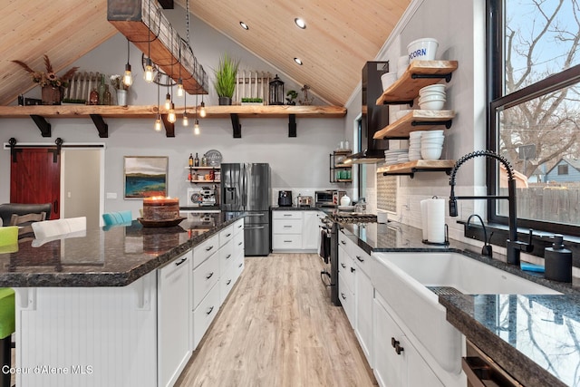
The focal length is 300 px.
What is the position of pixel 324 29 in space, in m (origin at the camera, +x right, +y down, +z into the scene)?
(0.42, -1.97, 3.64)

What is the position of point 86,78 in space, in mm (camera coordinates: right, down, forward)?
(-4214, -2384, 6285)

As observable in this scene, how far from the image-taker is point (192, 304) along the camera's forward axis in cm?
205

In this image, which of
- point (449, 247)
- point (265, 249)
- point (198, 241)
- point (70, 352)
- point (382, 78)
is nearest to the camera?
point (70, 352)

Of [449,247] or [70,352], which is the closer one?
[70,352]

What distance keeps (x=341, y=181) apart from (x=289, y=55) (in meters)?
2.46

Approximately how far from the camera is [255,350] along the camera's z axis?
2.29 meters

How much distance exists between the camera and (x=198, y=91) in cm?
528

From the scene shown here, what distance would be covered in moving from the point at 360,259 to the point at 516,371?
157 centimetres

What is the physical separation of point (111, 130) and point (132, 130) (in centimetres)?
43

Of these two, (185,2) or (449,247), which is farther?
(185,2)

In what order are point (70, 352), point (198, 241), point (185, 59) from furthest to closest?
point (185, 59) → point (198, 241) → point (70, 352)

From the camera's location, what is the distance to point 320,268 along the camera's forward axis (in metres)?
4.64

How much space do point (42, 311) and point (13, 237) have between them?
71cm

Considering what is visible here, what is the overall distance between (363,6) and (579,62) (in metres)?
2.16

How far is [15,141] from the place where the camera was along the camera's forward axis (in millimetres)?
6297

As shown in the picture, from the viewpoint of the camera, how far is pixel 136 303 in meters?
1.42

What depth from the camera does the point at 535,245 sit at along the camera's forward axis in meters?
1.26

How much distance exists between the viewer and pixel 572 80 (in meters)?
1.21

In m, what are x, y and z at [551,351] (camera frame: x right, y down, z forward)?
(0.47, 0.29, 0.55)

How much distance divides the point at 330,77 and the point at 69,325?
463cm

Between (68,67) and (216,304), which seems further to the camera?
(68,67)

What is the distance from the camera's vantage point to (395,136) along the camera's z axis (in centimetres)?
255
